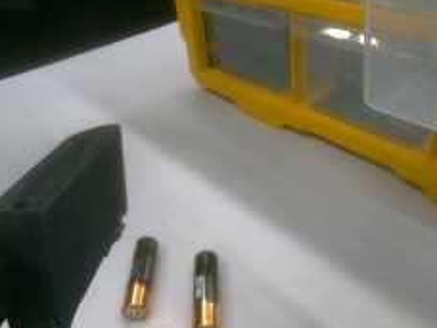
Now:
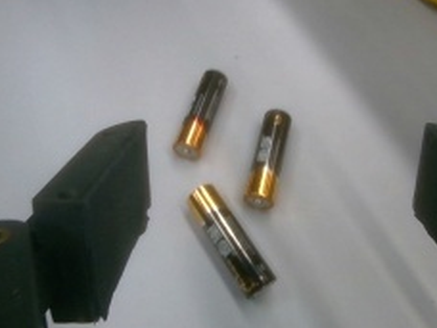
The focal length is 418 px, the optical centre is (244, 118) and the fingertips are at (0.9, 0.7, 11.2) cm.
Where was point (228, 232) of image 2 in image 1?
out of view
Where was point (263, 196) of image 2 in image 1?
[208, 326]
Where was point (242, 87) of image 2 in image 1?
[171, 244]
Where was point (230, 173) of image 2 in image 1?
[177, 317]
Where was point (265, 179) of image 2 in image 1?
[206, 310]
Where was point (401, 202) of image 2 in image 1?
[328, 292]
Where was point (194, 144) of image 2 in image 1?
[140, 303]
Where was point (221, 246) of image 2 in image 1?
out of view
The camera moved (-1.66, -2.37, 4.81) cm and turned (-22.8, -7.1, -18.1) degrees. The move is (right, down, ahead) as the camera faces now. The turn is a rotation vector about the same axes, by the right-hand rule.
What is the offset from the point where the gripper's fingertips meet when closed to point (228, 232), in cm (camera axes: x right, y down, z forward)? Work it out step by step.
Same point in image 1: out of view, so can't triangulate
Depth ≈ 17.0 cm
Right of the camera = (x - centre x) · depth / focal length = (228 - 244) · 17.0 / 418 = -0.7 cm
Down from the camera = (y - centre y) · depth / focal length = (232 - 118) · 17.0 / 418 = 4.6 cm
From the fingertips = (right, down, depth) - fingertips = (-0.7, 4.6, 17.0) - (0.9, 0.7, 11.2) = (-1.6, 3.9, 5.8) cm
Between the fingers? no
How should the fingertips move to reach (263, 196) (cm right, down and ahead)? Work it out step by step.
Same point in image 1: (208, 326)
Lens distortion: small
Corrected for the turn = (208, 326) rotated by (22.8, 7.1, 18.1) degrees = (229, 135)
Parallax in y = 135 - 196 = -61 px
Pixels from centre = 135 - 118 = 17 px
Depth = (focal length · move down - pixels from centre · move ahead) / parallax = (418 · (-2.37) - 17 · 4.81) / (-61) = (-990.66 - 81.77) / (-61) = -1072.43 / (-61) = 17.6 cm
Right of the camera = (x - centre x) · depth / focal length = (263 - 244) · 17.6 / 418 = 0.8 cm
Down from the camera = (y - centre y) · depth / focal length = (196 - 118) · 17.6 / 418 = 3.3 cm
From the fingertips = (right, down, depth) - fingertips = (0.8, 3.3, 17.6) - (0.9, 0.7, 11.2) = (-0.1, 2.6, 6.4) cm
Between the fingers? no
